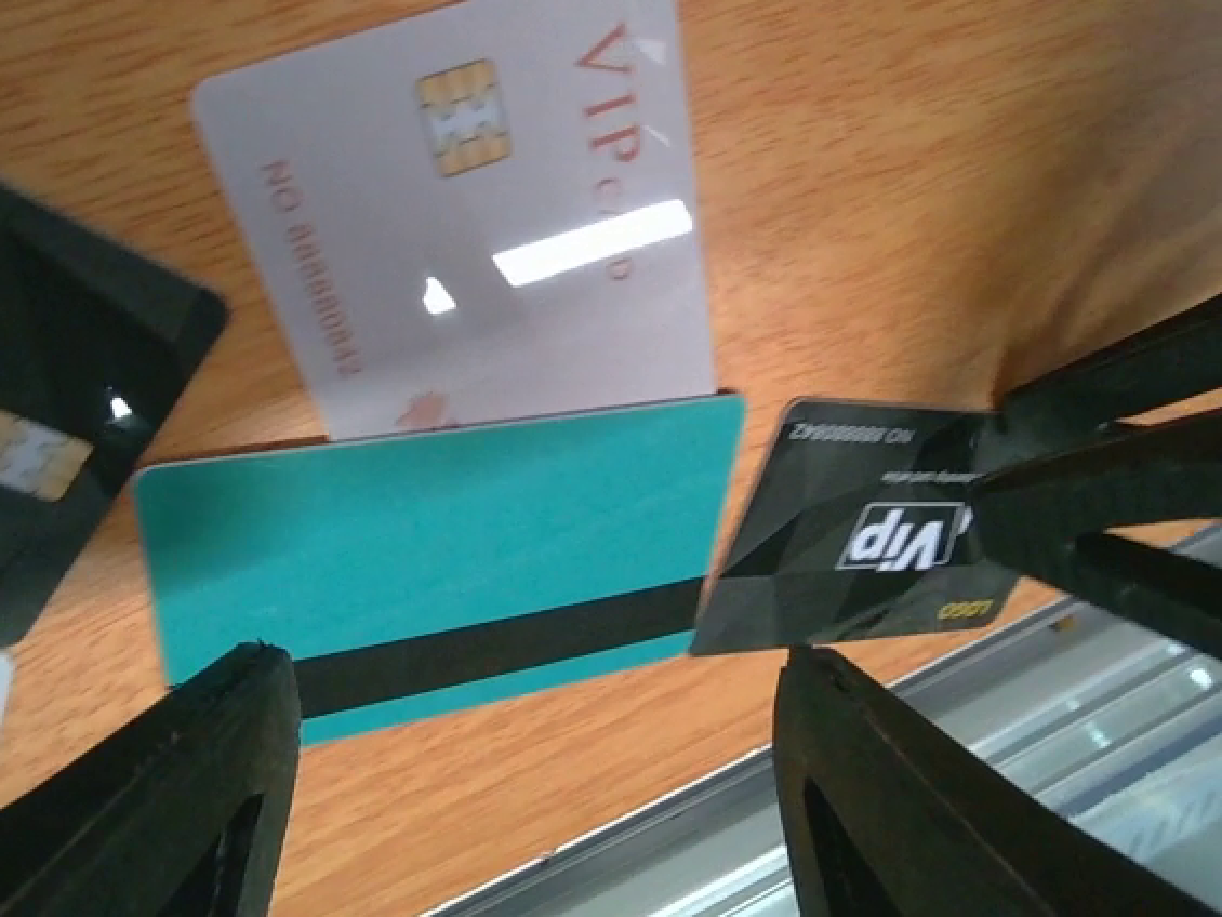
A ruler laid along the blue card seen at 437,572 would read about eight centimetres.
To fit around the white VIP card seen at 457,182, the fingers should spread five centimetres.
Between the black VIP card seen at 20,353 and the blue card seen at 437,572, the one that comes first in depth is the black VIP card.
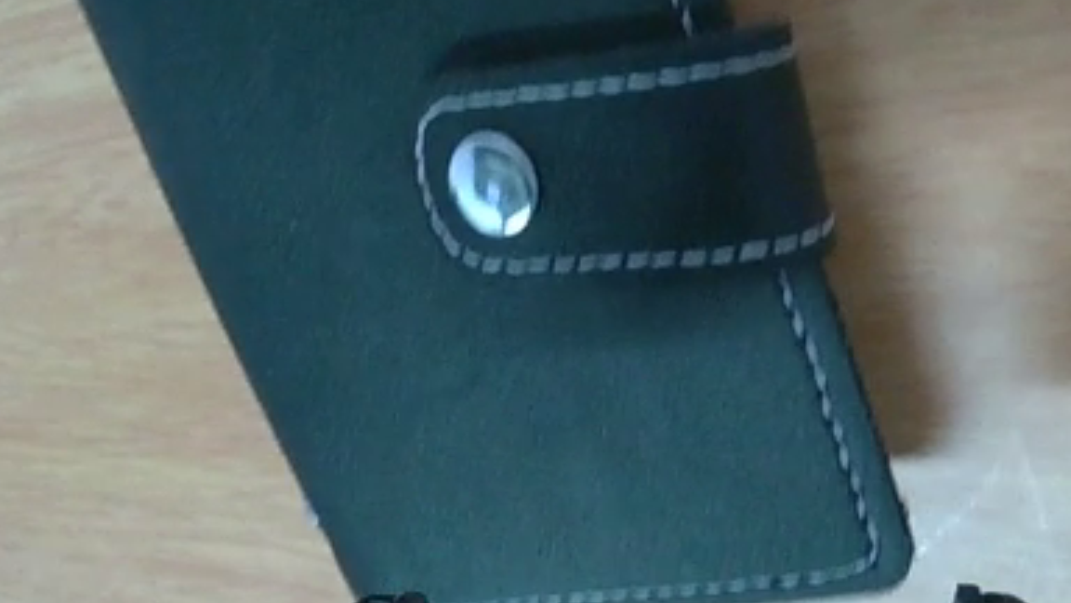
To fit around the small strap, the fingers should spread two centimetres.
